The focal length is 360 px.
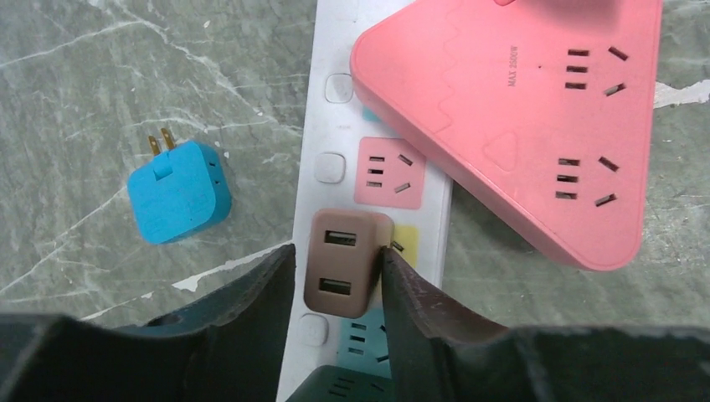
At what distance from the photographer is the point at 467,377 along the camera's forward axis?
0.04 metres

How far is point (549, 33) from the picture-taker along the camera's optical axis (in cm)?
13.8

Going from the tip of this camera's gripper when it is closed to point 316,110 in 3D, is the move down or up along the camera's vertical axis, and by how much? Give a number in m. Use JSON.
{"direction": "up", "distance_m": 0.066}

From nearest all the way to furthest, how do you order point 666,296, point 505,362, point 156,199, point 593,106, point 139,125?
1. point 505,362
2. point 593,106
3. point 666,296
4. point 156,199
5. point 139,125

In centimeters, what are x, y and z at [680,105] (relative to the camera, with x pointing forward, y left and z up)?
(16.9, -15.5, 4.6)

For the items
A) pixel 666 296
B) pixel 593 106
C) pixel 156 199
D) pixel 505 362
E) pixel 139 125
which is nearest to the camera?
pixel 505 362

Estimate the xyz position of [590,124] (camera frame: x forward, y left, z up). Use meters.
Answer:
(0.135, -0.089, 0.030)

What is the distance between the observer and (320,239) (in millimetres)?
145

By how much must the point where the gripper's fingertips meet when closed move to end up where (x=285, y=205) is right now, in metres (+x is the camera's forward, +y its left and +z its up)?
(0.078, 0.037, 0.016)

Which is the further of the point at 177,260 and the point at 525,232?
the point at 177,260

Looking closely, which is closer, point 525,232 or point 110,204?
point 525,232

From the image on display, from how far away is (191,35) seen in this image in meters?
0.25

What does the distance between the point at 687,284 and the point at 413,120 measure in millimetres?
152

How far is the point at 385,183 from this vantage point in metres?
0.18

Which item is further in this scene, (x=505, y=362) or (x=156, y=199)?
(x=156, y=199)

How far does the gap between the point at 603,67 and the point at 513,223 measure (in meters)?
0.07

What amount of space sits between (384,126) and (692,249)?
0.15 meters

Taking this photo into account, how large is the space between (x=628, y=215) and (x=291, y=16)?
8.34 inches

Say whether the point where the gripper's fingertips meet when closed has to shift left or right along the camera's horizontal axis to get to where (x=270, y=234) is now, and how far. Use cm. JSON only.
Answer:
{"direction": "left", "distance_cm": 4.7}

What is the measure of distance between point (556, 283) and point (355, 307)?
111 mm

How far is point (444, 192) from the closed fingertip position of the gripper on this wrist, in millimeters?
57

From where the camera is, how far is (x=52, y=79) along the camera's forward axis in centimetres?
29.1

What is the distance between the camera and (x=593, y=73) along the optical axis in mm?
136

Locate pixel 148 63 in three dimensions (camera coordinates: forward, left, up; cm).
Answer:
(26.3, 15.1, 10.3)

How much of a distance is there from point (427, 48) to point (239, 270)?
0.17 metres

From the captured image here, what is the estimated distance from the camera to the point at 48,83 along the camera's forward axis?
0.959 ft

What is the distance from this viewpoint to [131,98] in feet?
0.87
